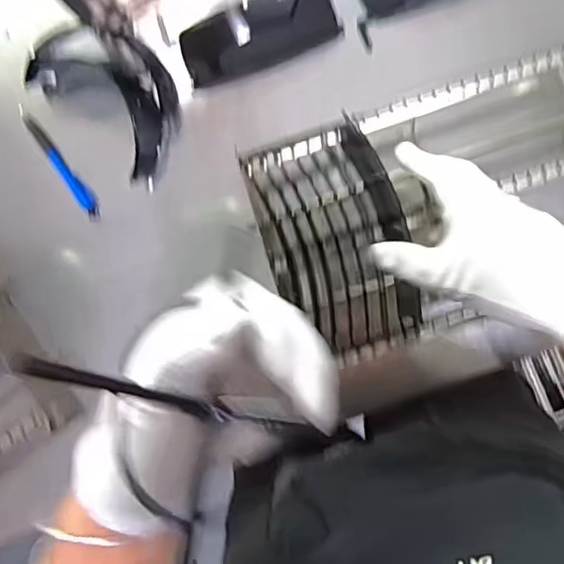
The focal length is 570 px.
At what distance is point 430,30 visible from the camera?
51.0 cm

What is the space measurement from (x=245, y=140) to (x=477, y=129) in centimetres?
22.2

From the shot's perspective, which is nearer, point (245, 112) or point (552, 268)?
point (552, 268)

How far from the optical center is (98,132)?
1.783 feet

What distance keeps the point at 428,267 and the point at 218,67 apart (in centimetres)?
36.0

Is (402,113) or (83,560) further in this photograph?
(402,113)

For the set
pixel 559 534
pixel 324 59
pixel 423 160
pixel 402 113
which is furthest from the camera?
pixel 324 59

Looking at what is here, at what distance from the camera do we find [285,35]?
2.088 feet

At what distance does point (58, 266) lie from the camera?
1.801 feet

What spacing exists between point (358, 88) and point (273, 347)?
1.156 feet

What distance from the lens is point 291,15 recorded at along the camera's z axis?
0.635m

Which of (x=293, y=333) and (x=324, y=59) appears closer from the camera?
(x=293, y=333)

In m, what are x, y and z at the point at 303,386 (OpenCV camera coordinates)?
(0.010, 0.044, 0.253)

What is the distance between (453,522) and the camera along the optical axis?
298 mm

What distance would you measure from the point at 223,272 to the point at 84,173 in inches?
13.49

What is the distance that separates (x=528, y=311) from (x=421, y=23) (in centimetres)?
31.7

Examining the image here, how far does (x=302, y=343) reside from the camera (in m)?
0.265

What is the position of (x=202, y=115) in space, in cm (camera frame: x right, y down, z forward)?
(-7.5, -16.1, 52.7)

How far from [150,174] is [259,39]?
0.230m

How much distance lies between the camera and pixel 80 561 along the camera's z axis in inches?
11.51

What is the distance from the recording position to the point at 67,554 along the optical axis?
0.295 metres

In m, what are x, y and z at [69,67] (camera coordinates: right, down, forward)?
(-0.203, -0.207, 0.526)

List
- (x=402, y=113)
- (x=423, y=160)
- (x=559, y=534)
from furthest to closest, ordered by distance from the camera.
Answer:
1. (x=402, y=113)
2. (x=423, y=160)
3. (x=559, y=534)
